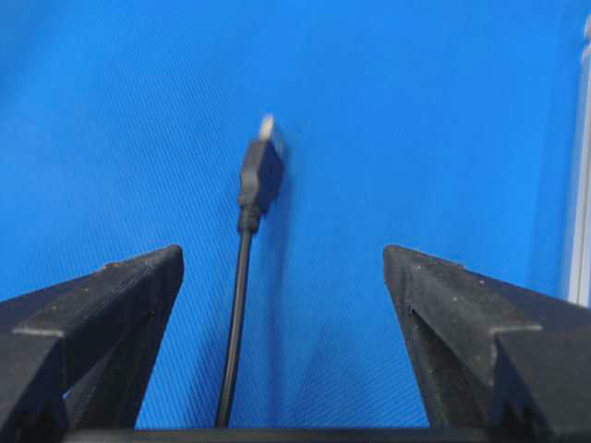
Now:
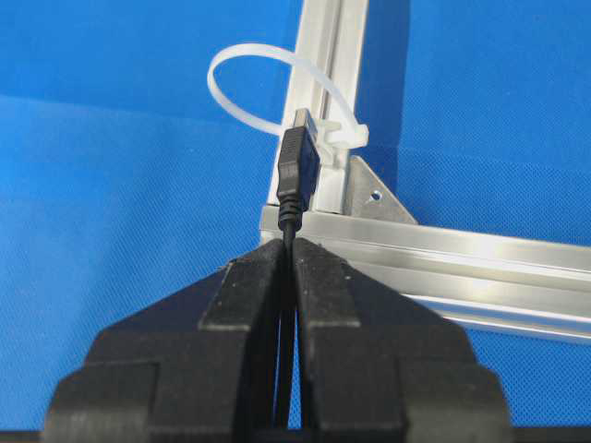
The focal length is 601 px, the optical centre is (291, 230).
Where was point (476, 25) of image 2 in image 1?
out of view
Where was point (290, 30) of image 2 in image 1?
out of view
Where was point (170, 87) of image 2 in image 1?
out of view
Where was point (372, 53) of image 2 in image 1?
out of view
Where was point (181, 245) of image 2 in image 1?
out of view
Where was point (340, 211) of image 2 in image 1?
out of view
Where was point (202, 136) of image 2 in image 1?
out of view
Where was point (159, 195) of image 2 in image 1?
out of view
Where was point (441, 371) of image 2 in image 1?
on the gripper
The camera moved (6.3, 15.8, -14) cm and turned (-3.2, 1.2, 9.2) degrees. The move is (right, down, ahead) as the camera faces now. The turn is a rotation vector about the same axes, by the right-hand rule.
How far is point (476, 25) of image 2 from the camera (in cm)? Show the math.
In image 1: out of view, so can't triangulate
Estimated depth ≈ 31.1 cm
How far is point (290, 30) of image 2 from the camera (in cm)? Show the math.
In image 1: out of view, so can't triangulate
Estimated depth ≈ 31.0 cm
